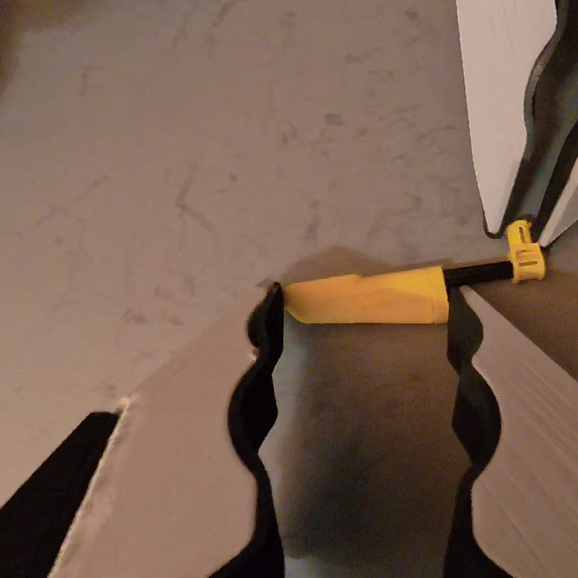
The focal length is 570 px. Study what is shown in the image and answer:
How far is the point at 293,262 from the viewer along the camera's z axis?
0.163m

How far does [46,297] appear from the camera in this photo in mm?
172

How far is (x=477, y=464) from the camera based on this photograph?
0.103m

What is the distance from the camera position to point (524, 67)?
125 millimetres

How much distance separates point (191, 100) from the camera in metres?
0.186

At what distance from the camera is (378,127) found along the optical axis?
0.565 feet
